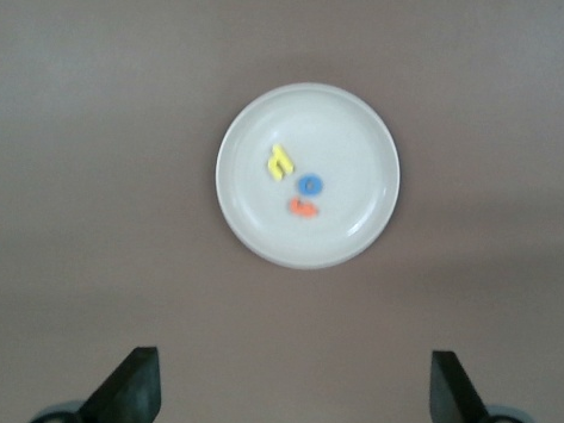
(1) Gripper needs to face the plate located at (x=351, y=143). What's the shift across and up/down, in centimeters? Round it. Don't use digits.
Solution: Right four centimetres; up seven centimetres.
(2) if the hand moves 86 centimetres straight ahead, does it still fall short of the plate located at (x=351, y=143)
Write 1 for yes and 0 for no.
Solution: 0
